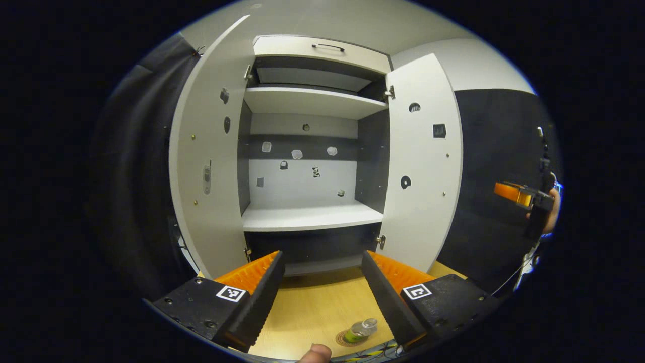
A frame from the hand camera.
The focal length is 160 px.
- point column 364, row 72 camera range: 45 cm.
- point column 380, row 84 depth from viewpoint: 48 cm.
- distant one of point column 224, row 168, point column 377, row 80: Point column 377, row 80.
- more distant of point column 313, row 292 / point column 443, row 227: Point column 313, row 292.
- dist point column 443, row 227 to point column 242, row 189: 60 cm.
